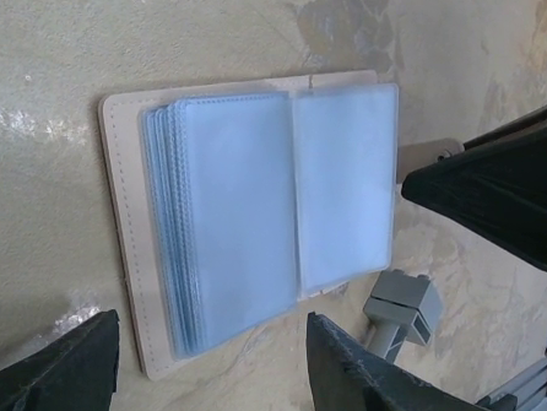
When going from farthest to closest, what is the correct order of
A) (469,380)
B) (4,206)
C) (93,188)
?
(469,380) > (93,188) > (4,206)

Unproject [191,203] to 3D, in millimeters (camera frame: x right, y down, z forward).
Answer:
(-29, -1, 167)

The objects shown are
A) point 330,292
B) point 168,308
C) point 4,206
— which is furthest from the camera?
point 330,292

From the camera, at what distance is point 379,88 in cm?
23.1

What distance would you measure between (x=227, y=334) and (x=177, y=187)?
6.4cm

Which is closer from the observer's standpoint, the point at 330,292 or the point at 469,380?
the point at 330,292

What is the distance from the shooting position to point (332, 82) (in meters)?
0.235

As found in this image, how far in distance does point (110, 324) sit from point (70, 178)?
0.047 metres

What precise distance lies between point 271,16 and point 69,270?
0.129m

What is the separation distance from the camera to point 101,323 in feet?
0.412

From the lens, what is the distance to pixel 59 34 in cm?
13.8

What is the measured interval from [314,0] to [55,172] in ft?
0.464

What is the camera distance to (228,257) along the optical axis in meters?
0.183

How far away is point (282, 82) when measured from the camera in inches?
8.25

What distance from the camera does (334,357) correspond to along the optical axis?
10.7cm

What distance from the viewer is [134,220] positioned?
15.9 centimetres

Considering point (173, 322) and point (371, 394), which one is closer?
point (371, 394)

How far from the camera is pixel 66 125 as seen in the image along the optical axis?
0.142 metres

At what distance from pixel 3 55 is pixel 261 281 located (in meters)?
0.122

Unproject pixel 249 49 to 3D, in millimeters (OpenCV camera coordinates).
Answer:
(-10, -62, 195)

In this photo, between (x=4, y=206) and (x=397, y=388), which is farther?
(x=4, y=206)

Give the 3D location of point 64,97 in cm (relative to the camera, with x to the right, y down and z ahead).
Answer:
(-6.3, -3.2, 14.1)

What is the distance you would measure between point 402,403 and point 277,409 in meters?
0.176
